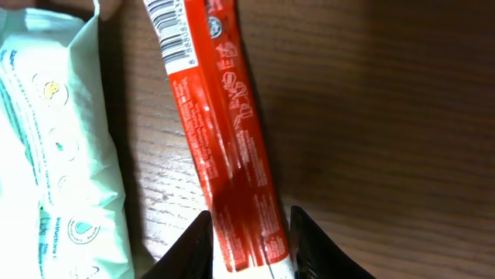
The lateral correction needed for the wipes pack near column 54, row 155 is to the left.
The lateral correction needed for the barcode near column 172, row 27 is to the left.
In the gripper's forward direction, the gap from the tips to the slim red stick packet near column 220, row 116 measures 1.9 cm.
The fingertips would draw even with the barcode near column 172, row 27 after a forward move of 2.9 cm.
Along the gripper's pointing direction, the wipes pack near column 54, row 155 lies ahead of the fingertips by 0.9 cm.
